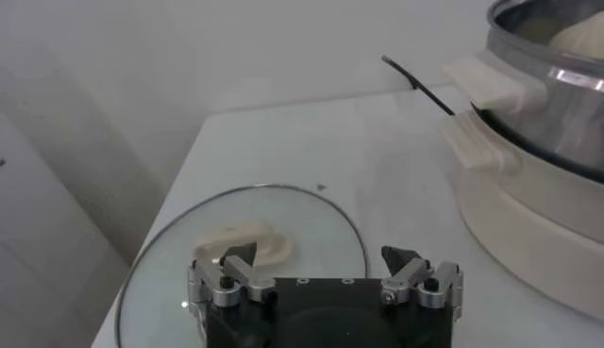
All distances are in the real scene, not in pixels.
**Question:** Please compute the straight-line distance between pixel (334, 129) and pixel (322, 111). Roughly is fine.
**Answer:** approx 8 cm

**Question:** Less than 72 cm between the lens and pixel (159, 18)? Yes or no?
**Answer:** Yes

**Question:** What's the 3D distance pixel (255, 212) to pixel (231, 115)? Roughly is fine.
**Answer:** The distance is about 32 cm.

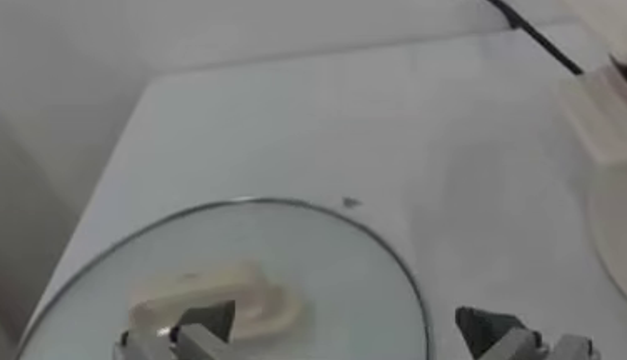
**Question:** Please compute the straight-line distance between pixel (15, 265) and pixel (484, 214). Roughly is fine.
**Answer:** approx 79 cm

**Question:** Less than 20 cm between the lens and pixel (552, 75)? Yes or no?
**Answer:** No

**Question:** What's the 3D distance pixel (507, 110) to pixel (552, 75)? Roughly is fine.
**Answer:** The distance is about 8 cm.

